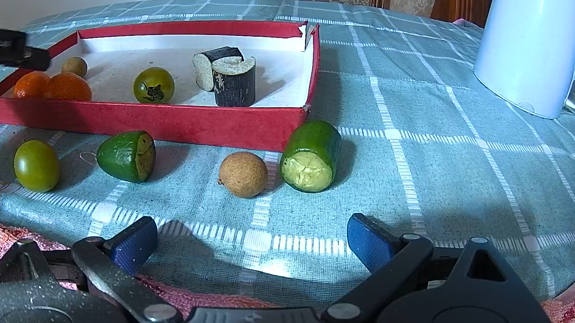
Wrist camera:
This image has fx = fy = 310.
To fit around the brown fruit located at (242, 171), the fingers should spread 1.0in.
